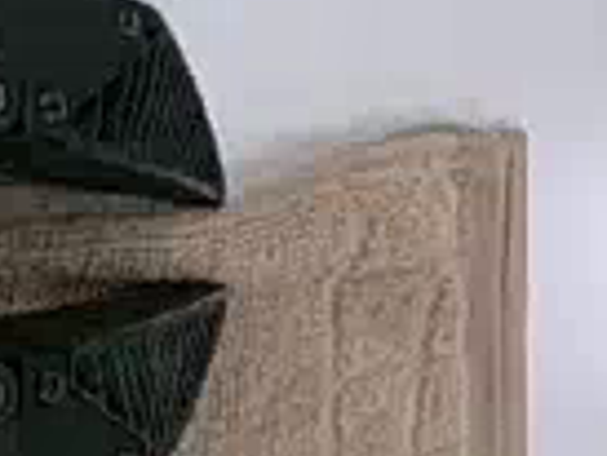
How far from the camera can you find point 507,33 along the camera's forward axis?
30.1 cm

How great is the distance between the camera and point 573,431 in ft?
1.15

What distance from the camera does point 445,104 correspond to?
0.933 feet

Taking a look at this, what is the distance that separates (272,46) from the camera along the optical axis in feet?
0.79

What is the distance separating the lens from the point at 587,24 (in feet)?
1.09

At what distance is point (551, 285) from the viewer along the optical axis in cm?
33.2

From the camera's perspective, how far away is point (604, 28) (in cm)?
34.0

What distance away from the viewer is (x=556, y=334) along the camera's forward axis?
337 mm

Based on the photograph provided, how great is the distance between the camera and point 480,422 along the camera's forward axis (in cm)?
29.2
